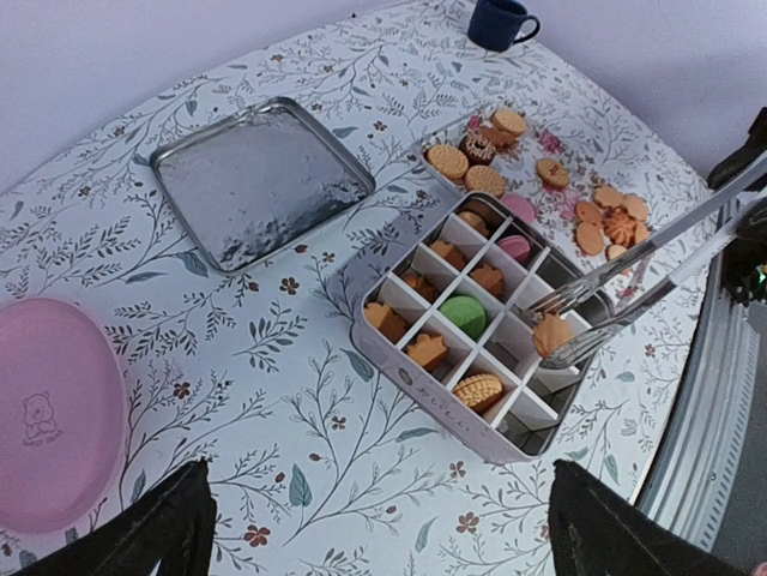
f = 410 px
Suppose a detector swapped the horizontal pixel positions of the lid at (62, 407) and the green cookie, with x growing rightward. Would the x-value it gives the lid be too small or too large?
a) too large
b) too small
a)
In a copy of this image mirrored top-to-bottom, is the lid to the left or right of the green cookie?
a) right
b) left
b)
